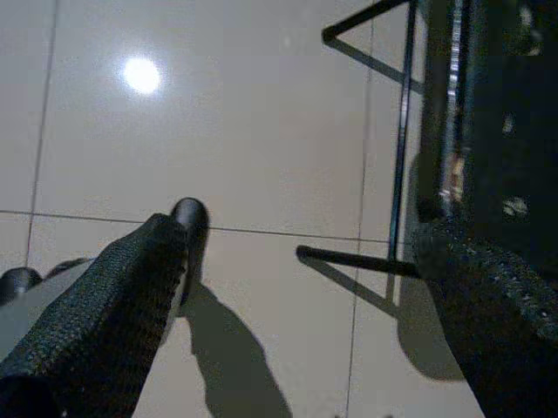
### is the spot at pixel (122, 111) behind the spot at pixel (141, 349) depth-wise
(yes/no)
Yes

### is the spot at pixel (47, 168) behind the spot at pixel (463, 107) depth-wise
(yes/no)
Yes

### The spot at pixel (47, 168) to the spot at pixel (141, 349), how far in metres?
0.648 m

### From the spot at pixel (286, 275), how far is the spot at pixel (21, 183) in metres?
0.485 m

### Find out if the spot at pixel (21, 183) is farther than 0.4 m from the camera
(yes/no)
Yes

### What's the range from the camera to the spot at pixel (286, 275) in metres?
0.663 m

